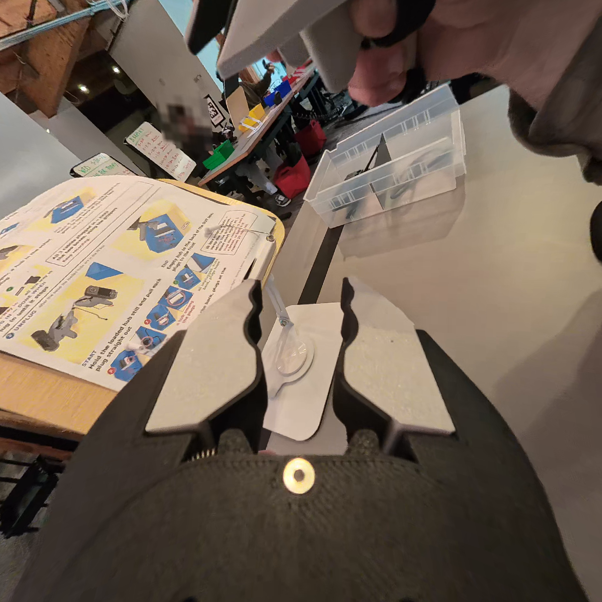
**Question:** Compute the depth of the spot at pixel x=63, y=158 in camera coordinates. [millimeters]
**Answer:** About 3468 millimeters

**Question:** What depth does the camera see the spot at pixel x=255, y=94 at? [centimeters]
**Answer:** About 316 centimeters

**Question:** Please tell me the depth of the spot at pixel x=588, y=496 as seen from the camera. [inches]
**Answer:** About 8 inches

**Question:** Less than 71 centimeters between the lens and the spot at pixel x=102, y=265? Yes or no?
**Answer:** Yes

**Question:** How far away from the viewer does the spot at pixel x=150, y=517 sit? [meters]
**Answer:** About 0.04 meters

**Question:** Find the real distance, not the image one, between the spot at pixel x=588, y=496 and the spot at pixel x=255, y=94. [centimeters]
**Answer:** About 410 centimeters

